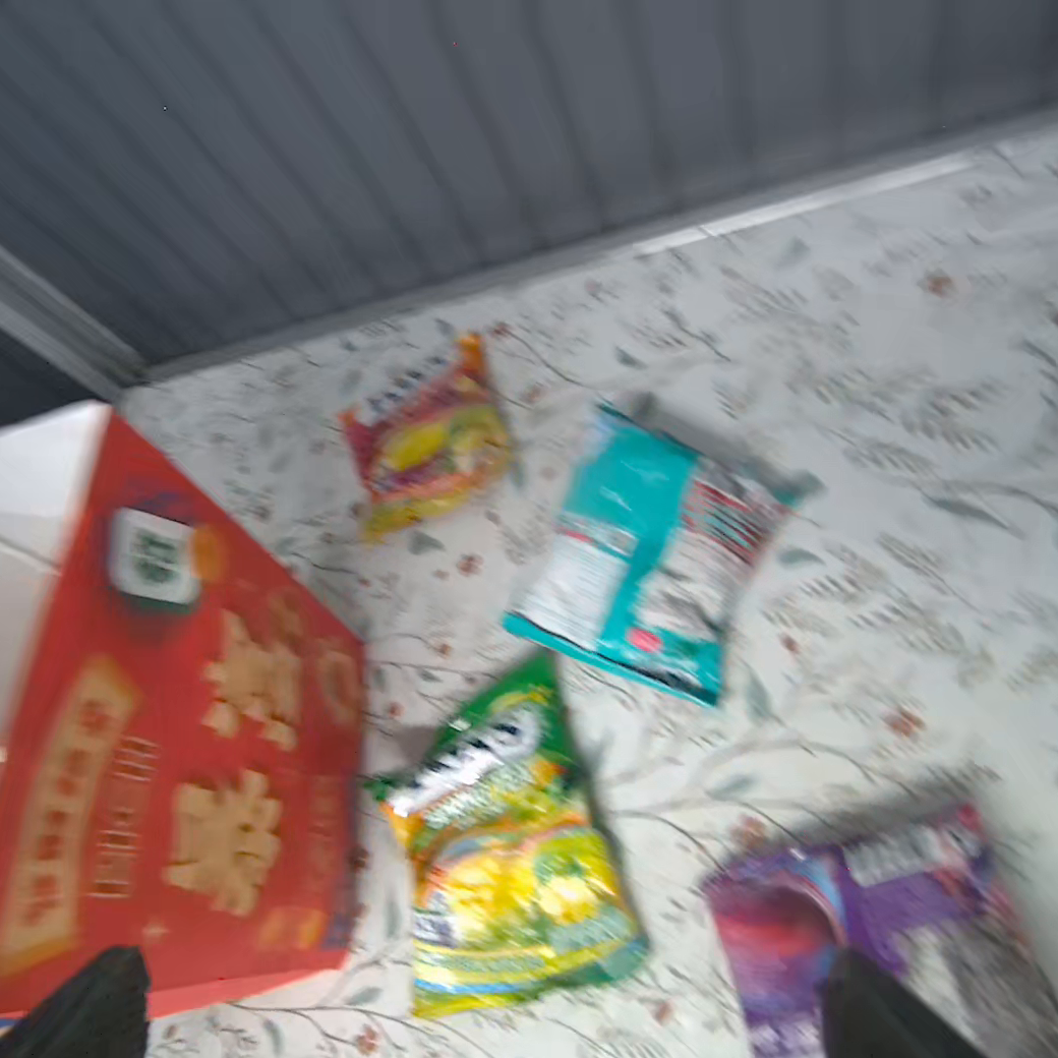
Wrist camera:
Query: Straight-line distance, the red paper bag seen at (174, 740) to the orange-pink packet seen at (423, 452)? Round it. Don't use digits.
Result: Twenty-seven centimetres.
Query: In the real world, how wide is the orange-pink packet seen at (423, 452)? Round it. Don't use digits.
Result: Twelve centimetres.
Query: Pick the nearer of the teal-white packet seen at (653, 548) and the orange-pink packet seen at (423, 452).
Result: The teal-white packet.
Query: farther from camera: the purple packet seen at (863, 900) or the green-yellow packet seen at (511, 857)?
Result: The green-yellow packet.
